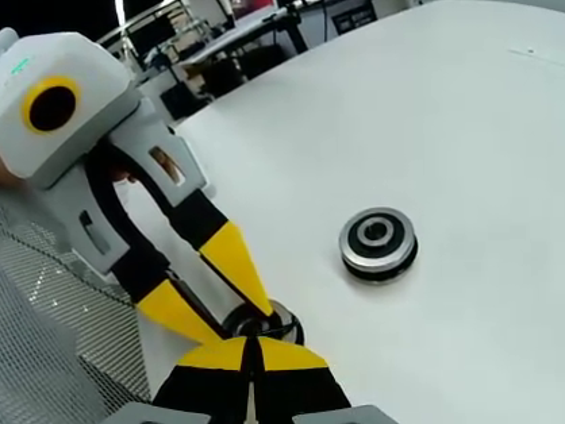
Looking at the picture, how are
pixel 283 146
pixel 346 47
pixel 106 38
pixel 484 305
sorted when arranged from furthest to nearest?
pixel 106 38
pixel 346 47
pixel 283 146
pixel 484 305

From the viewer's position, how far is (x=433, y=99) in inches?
10.12

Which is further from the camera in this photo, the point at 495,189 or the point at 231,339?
the point at 495,189

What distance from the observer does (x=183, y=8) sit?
400.8 cm

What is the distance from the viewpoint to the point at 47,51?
0.239 feet

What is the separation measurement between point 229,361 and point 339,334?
0.230 ft

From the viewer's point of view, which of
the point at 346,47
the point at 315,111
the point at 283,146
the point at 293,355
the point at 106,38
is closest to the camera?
the point at 293,355

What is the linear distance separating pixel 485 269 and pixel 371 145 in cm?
15.1

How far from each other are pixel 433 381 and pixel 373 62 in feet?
1.437

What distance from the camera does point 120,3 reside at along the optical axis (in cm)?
326.1

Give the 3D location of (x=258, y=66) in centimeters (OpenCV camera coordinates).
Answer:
(-20.5, -140.1, 249.5)

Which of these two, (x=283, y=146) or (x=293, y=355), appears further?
(x=283, y=146)

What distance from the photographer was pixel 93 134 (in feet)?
0.388

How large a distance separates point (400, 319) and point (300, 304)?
0.186 ft

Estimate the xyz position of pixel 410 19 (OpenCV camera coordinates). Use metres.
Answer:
(0.359, -0.502, 0.579)

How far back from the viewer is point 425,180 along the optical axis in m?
0.185

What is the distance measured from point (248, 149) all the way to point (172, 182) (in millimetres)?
201

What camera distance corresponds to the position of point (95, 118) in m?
0.108

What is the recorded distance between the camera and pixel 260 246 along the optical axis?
20.1cm

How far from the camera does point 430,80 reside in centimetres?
28.8

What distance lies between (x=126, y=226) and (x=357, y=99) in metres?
0.290

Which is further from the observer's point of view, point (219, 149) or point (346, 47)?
point (346, 47)

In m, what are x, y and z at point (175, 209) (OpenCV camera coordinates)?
(-0.051, -0.001, 0.130)
